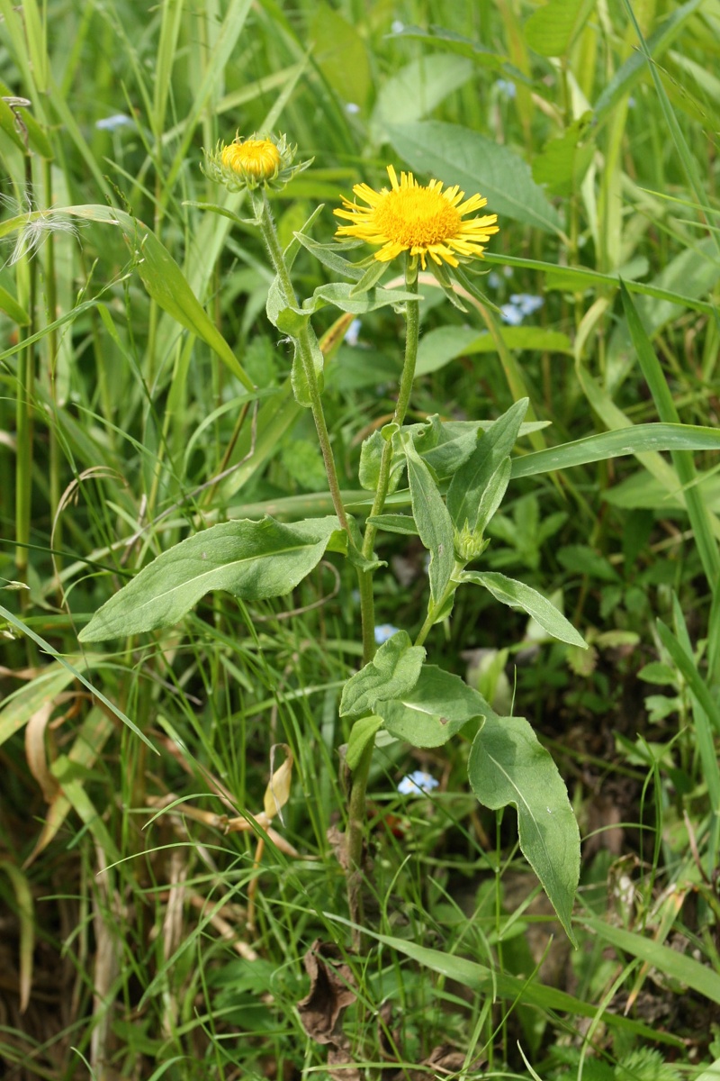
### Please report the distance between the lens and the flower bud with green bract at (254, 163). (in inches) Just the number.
13.8

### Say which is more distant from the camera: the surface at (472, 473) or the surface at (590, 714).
surface at (590, 714)

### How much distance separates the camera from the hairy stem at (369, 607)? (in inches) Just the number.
15.4

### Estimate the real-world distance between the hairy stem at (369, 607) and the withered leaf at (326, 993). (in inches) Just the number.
4.1

